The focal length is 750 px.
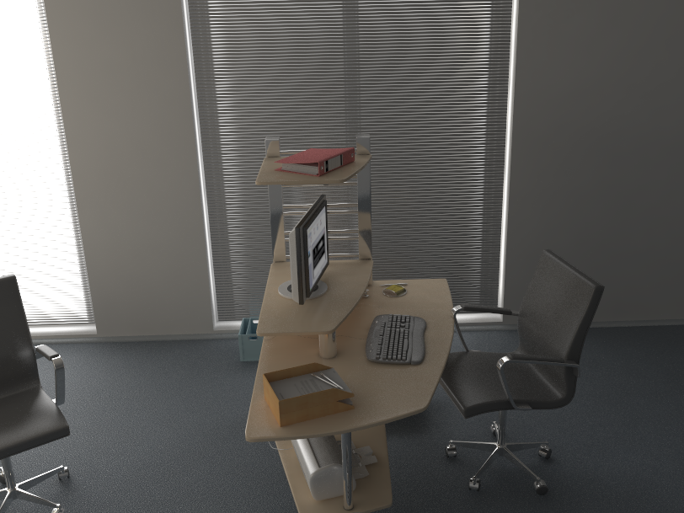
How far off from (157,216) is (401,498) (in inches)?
95.3

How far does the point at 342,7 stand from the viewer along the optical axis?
14.7 feet

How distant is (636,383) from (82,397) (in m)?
3.32

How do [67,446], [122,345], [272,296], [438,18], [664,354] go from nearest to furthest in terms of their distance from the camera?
[272,296] < [67,446] < [438,18] < [664,354] < [122,345]

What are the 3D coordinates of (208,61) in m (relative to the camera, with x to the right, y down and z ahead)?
(-0.82, -1.20, 4.58)

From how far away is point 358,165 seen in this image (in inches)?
144

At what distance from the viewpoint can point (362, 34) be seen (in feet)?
14.9

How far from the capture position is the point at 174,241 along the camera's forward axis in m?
4.94

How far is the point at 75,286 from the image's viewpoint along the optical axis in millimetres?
5123

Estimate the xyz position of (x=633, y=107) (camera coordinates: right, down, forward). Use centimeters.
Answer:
(183, -93, 463)

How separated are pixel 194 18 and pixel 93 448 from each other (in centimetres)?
254

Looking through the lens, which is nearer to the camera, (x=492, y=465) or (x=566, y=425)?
(x=492, y=465)

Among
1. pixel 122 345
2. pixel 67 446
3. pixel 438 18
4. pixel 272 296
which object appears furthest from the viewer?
pixel 122 345

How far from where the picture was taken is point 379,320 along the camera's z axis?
3.68m

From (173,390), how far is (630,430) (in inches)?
104

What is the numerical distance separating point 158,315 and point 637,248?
10.7 feet

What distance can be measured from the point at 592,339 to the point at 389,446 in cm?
182

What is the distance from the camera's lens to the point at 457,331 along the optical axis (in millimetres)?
3754

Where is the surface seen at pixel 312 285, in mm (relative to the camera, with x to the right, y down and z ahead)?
(-141, 139, 3543)

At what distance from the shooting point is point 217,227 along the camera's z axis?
4980 mm

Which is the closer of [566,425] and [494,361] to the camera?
[494,361]

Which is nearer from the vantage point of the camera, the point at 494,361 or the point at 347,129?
the point at 494,361

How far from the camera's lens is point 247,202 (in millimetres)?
4921
